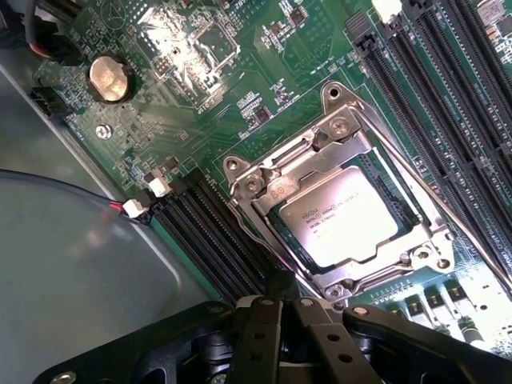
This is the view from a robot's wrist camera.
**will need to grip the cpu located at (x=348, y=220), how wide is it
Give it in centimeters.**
4.3 centimeters.

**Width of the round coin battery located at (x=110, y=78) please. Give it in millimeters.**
21 millimeters.

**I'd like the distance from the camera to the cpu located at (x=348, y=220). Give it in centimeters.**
14.3 centimeters.

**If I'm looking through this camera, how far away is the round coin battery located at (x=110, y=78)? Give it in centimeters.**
14.7 centimeters.

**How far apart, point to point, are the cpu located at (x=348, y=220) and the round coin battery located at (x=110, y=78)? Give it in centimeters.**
12.9 centimeters.

